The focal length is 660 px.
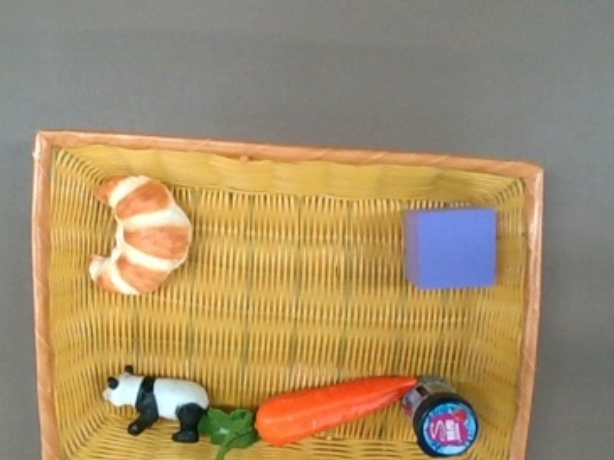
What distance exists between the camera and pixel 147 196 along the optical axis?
1.716 feet

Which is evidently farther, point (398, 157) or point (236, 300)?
point (236, 300)

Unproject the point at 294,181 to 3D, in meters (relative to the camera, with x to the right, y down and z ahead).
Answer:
(-0.011, -0.039, 0.542)

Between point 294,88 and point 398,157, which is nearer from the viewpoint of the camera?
point 398,157

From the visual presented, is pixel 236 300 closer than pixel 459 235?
No

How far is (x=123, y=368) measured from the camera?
1.863 ft

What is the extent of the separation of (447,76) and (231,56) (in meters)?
0.185

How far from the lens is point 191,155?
0.514 meters

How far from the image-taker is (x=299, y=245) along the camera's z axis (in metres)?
0.570

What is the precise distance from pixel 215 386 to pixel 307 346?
0.091 metres

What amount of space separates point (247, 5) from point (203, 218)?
0.599 ft

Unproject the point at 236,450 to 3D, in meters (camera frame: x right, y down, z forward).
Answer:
(-0.061, 0.191, 0.552)

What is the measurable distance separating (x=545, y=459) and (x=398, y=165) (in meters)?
0.312

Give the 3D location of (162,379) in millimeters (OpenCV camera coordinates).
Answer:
(-125, 130, 554)

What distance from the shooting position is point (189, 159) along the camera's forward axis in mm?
520

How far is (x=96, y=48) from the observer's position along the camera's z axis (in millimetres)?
562

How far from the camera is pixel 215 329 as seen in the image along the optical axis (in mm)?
571

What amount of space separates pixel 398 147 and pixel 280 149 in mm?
121

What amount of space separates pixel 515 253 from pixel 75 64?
0.399 meters

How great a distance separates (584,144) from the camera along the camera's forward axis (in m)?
0.577

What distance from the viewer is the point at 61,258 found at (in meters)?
0.529
